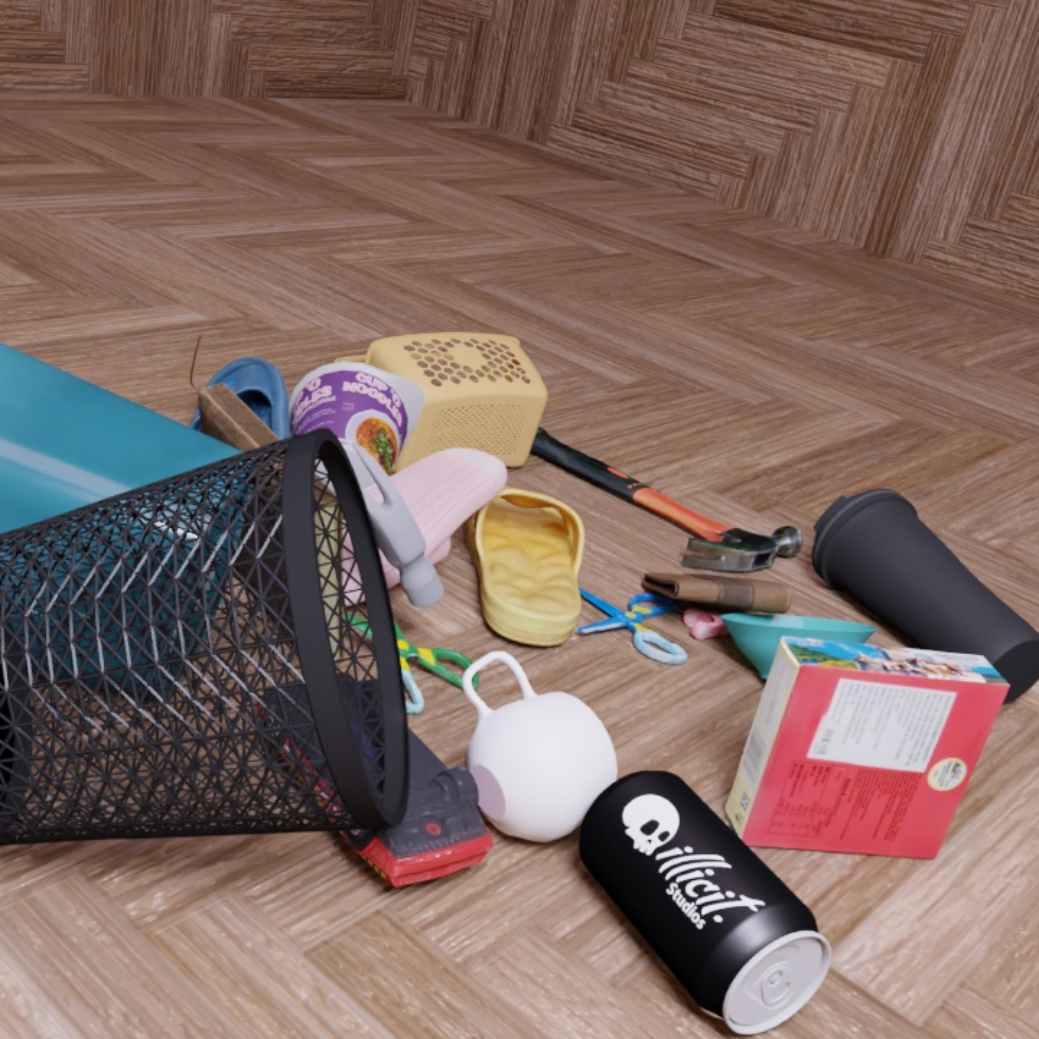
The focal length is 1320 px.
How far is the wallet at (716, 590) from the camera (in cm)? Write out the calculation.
Edge pixels: (643, 586), (790, 599)
Actual span across the view ≈ 12.7 cm
Span in pixels = √((790 − 643)² + (599 − 586)²) = 148 px
Depth = focal length × actual span / span in pixels = 1320 × 12.7 / 148 = 113.3 cm
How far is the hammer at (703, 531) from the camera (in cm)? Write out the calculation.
Edge pixels: (532, 449), (798, 554)
Actual span across the view ≈ 29.3 cm
Span in pixels = √((798 − 532)² + (554 − 449)²) = 286 px
Depth = focal length × actual span / span in pixels = 1320 × 29.3 / 286 = 135.2 cm
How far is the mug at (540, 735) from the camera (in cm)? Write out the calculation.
Edge pixels: (512, 655), (512, 837)
Actual span across the view ≈ 11.6 cm
Span in pixels = 837 − 655 = 182 px
Depth = focal length × actual span / span in pixels = 1320 × 11.6 / 182 = 84.1 cm
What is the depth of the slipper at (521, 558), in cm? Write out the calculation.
Edge pixels: (525, 490), (526, 645)
Actual span across the view ≈ 13.6 cm
Span in pixels = √((526 − 525)² + (645 − 490)²) = 155 px
Depth = focal length × actual span / span in pixels = 1320 × 13.6 / 155 = 115.8 cm
